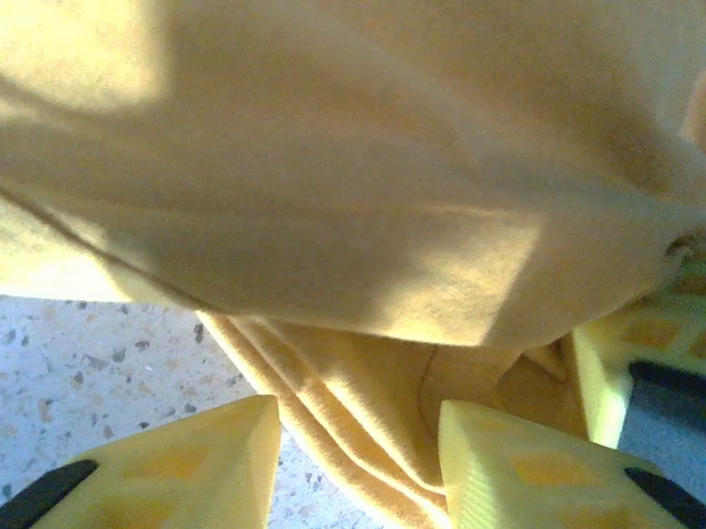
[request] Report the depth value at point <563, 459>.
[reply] The camera is separated from point <563, 459> by 68 mm.
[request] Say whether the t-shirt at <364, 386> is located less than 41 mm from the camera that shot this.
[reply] No.
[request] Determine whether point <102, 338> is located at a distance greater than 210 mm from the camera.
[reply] No.
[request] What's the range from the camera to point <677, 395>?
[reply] The distance between the lens and point <677, 395> is 76 mm.
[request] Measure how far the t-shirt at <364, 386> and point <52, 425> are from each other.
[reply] The vector from the t-shirt at <364, 386> to point <52, 425> has a length of 65 mm.
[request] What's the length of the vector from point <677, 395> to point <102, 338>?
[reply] The segment joining point <677, 395> and point <102, 338> has a length of 113 mm.
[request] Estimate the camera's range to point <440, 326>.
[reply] The distance from the camera to point <440, 326> is 86 mm.
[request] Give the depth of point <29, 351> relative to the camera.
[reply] Seen from the camera, point <29, 351> lies at a depth of 84 mm.
